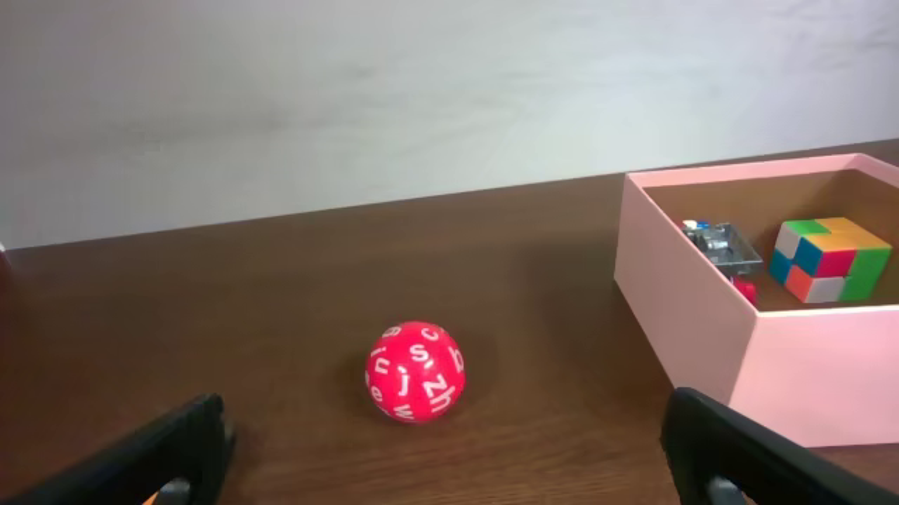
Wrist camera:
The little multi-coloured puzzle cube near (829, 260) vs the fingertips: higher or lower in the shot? Higher
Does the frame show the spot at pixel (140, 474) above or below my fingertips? Below
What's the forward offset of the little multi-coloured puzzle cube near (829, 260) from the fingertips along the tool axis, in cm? Approx. 23.5 centimetres
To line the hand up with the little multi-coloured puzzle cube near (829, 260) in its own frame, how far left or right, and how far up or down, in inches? Right: 11.3 inches / down: 3.2 inches
